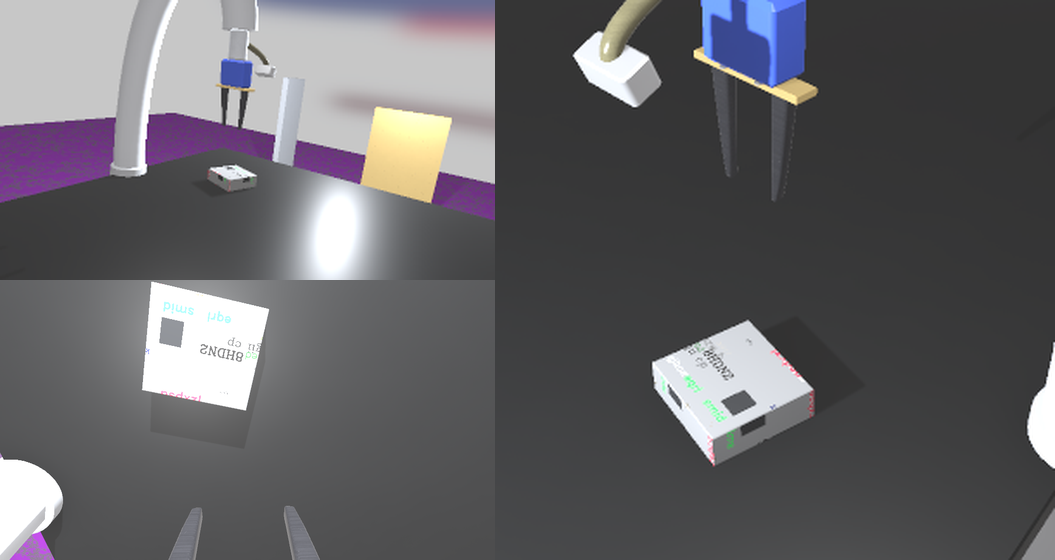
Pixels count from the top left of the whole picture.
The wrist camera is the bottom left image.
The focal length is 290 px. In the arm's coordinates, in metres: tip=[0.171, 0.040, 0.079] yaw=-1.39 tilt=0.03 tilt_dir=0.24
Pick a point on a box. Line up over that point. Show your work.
Box: at (202, 346)
Spot straight below the gripper: (242, 407)
Gap right in the image: about -0.034 m
Gap up in the image: about 0.066 m
Image right, in the arm's axes = (cos(yaw), sin(yaw)) = (cos(-1.39), sin(-1.39)) = (0.180, -0.984)
Image up, in the arm's axes = (-sin(yaw), cos(yaw)) = (0.984, 0.180)
Move = gap right * image right + gap up * image up = -0.034 * (0.180, -0.984) + 0.066 * (0.984, 0.180) = (0.059, 0.045) m
New position = tip + move = (0.171, 0.040) + (0.059, 0.045) = (0.230, 0.085) m
Length of the move = sqrt(0.059^2 + 0.045^2) = 0.074 m
Already lined up (within 0.02 m)? 0.074 >= 0.02, so no
